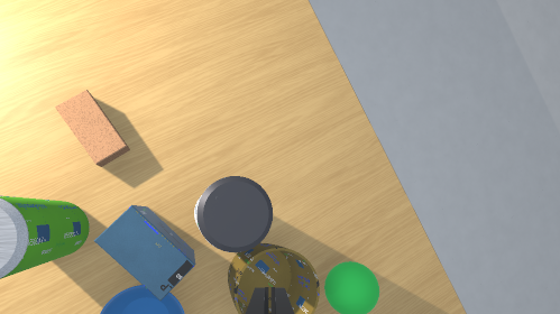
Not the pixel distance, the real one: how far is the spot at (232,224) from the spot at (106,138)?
~17.4 cm
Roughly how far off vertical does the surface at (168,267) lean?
~90°
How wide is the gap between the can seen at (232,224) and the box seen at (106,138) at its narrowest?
~8.5 cm
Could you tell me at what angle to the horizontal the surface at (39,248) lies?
~90°
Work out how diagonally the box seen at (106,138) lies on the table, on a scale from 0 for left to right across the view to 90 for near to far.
~55°
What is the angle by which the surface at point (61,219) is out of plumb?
~0°
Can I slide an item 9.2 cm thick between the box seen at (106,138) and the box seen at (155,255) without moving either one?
no
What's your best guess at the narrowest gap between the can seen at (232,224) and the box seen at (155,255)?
~2.0 cm
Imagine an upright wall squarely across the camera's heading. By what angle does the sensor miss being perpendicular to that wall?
~18°
